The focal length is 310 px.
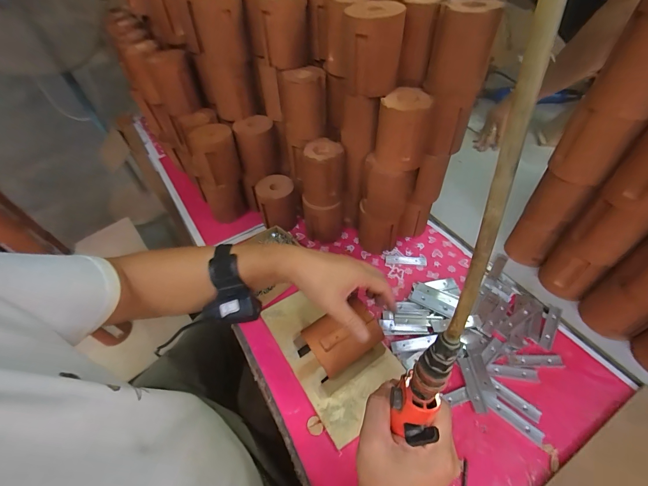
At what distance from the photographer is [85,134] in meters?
2.18

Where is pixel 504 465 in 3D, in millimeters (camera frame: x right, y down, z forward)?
(232, 286, 405)

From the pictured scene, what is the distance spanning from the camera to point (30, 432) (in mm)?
198

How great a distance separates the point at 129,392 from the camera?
28.9 centimetres

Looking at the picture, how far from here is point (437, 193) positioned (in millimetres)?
576

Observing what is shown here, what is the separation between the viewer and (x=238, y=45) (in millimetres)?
544

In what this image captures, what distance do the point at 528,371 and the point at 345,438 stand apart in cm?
29.0

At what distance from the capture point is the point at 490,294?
0.56 meters

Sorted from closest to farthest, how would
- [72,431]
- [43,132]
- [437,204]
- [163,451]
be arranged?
[72,431] < [163,451] < [437,204] < [43,132]

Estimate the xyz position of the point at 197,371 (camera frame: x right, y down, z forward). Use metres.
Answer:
(-0.256, 0.260, 0.637)

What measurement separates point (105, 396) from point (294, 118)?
1.549 ft

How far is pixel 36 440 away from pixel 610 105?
2.049 ft

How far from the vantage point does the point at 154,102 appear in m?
0.66

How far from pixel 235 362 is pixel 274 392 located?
0.22 m

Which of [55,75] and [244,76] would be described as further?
[55,75]

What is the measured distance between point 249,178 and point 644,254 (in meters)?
0.64

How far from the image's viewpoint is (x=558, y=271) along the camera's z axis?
52.5 cm

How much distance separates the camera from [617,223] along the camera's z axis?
415 mm

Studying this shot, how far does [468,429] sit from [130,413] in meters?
0.42

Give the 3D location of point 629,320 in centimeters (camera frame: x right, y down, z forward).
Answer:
(44.7, 11.4, 46.1)

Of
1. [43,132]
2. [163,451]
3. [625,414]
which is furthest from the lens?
[43,132]

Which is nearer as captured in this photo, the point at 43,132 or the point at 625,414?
the point at 625,414

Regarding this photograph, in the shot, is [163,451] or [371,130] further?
[371,130]
